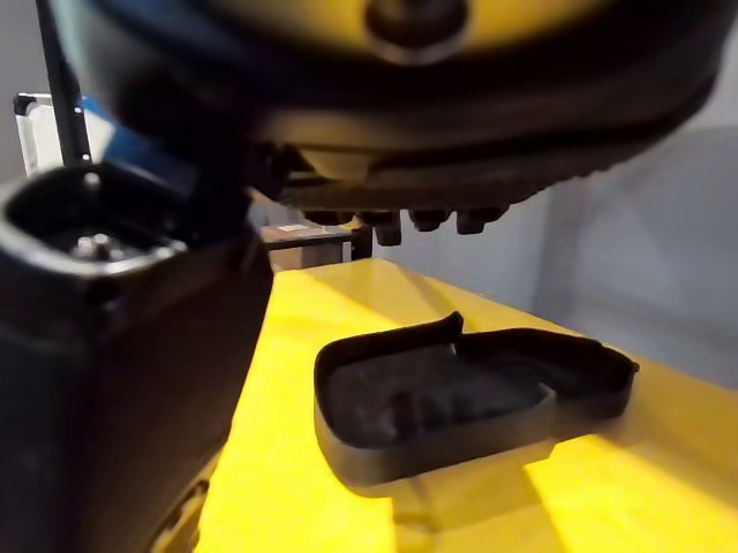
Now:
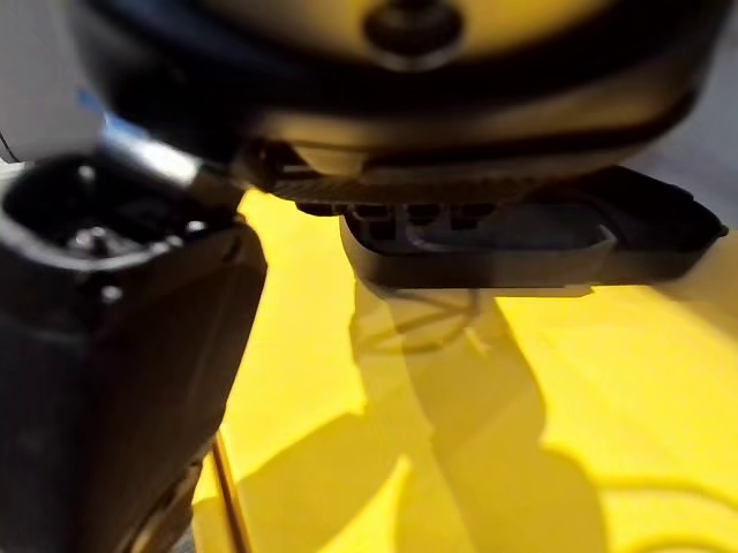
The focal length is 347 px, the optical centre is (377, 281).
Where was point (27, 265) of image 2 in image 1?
on the gripper
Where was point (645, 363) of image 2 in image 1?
[607, 508]
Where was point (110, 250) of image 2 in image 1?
on the gripper
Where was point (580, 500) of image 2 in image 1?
out of view
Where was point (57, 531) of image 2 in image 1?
on the gripper
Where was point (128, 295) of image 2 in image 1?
on the gripper
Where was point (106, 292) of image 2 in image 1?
on the gripper
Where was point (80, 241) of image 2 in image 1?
on the gripper
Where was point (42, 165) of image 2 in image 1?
on the gripper
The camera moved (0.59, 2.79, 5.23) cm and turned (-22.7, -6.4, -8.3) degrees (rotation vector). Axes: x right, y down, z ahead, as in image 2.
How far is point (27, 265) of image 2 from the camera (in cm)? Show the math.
Match in image 1: it moves with the camera, so can't triangulate
Estimated depth ≈ 4.3 cm
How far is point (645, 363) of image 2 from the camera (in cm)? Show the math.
Match in image 1: (607, 508)
Lens distortion: small
With the camera's turn undone = (607, 508) rotated by (22.7, 6.4, 8.3) degrees = (597, 383)
Disparity in x = 597 - 645 = -48 px
Pixels from centre = 597 - 377 = 220 px
Depth = (focal length * move right - pixels from centre * move ahead) / disparity = (347 * 0.59 - 220 * 5.23) / (-48) = (204.73 - 1150.6) / (-48) = -945.87 / (-48) = 19.7 cm
